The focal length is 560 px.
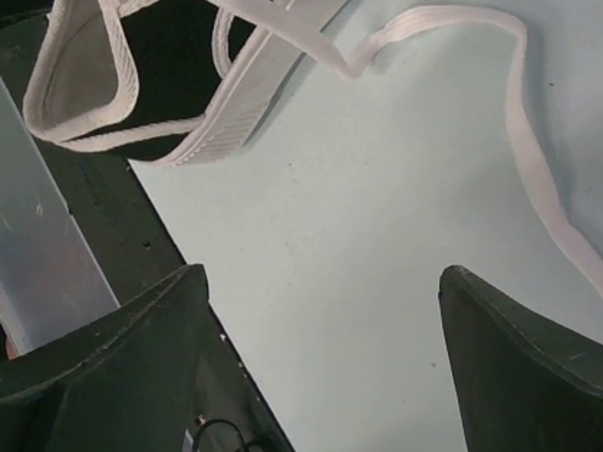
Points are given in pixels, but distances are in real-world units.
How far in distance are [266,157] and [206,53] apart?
8.2 cm

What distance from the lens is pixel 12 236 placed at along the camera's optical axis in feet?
2.144

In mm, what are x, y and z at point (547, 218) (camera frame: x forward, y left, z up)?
(180, -81, 2)

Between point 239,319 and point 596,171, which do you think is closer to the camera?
point 596,171

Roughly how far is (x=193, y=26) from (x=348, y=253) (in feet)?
0.387

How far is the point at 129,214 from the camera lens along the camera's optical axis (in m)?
0.406

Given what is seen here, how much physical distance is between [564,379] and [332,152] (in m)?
0.178

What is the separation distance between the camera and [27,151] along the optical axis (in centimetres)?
52.4

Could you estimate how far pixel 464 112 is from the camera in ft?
0.626

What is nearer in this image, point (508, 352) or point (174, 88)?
point (508, 352)

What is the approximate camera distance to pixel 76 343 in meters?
0.094

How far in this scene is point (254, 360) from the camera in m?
0.344

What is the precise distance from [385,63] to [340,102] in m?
0.028

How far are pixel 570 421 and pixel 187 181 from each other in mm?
292

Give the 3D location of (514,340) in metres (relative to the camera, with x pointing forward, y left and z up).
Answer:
(0.092, -0.035, -0.019)

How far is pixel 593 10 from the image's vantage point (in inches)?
5.95

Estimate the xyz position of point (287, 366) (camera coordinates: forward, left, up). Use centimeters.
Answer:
(32.0, 0.7, -7.9)

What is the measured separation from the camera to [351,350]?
274 mm

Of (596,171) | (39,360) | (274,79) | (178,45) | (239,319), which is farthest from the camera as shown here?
(239,319)

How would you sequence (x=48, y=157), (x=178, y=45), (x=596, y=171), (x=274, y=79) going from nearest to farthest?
(x=596, y=171) < (x=178, y=45) < (x=274, y=79) < (x=48, y=157)

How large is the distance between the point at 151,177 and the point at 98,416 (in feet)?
0.993

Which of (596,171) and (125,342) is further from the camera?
(596,171)

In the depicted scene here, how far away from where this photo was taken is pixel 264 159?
0.278 m
